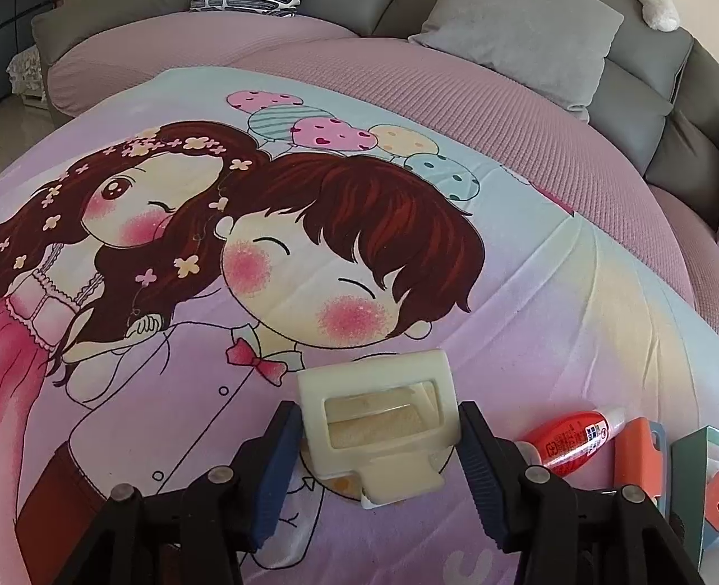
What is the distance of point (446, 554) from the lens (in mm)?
97

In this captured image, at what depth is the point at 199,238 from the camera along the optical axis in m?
0.156

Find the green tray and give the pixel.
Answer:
(713, 435)

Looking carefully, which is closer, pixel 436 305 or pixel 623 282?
pixel 436 305

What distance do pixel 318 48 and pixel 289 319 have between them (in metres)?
0.489

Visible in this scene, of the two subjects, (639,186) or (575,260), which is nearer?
(575,260)

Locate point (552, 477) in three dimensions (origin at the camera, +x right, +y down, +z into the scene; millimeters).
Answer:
(48, 45, 66)

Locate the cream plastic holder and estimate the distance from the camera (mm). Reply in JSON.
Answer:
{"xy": [380, 424], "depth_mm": 104}

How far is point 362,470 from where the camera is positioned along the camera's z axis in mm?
94

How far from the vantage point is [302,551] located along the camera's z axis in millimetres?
91

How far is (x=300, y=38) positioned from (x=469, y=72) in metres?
0.337

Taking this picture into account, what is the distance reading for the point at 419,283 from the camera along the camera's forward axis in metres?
0.167

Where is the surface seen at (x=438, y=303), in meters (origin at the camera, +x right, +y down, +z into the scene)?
(0.038, 0.005, 0.163)

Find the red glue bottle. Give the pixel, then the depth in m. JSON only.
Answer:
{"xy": [566, 435], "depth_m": 0.116}

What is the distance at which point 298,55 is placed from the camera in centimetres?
40.2

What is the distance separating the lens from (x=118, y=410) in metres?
0.104

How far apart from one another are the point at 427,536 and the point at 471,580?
2.7cm

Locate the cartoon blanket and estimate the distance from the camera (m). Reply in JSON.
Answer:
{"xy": [164, 328], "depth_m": 0.129}

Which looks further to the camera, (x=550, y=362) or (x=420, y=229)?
(x=420, y=229)

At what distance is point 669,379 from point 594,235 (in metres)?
0.140

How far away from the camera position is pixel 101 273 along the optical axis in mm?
135
